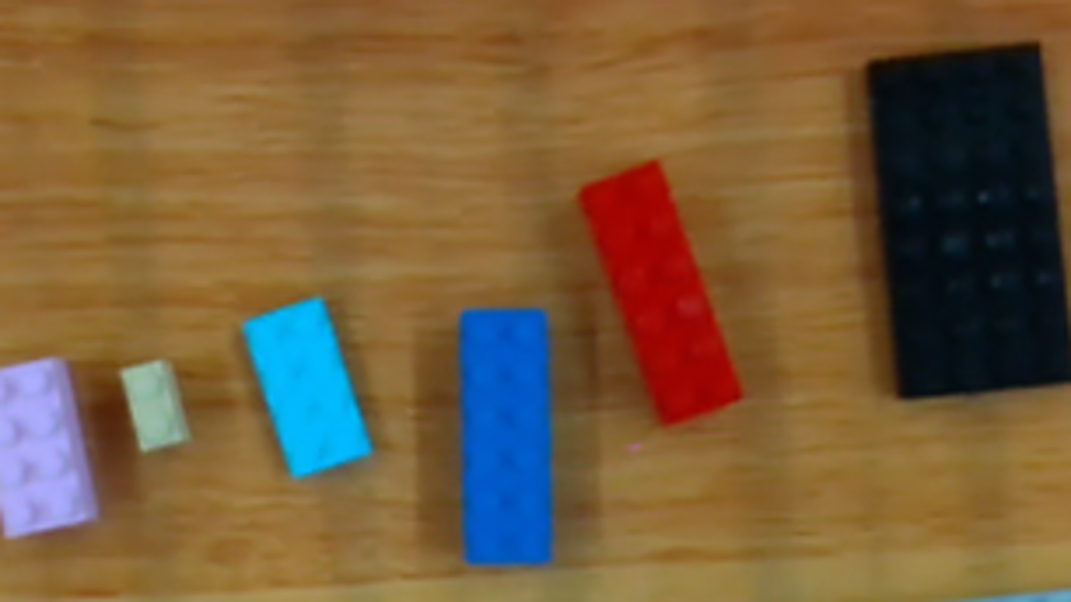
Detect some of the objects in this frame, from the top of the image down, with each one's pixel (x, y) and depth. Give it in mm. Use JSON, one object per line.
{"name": "red lego brick", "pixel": [642, 246], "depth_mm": 296}
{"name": "blue lego brick", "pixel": [295, 351], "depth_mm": 305}
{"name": "blue lego brick", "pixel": [505, 355], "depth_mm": 298}
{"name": "white lego brick", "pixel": [152, 393], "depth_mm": 301}

